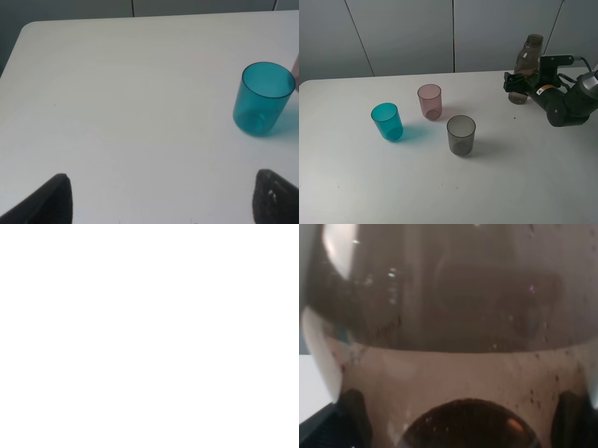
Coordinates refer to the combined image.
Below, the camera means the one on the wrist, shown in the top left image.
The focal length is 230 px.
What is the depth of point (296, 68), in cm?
45.1
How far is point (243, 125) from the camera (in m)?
0.407
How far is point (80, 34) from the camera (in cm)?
62.2
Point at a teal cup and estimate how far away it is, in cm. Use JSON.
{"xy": [264, 100], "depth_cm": 34.5}
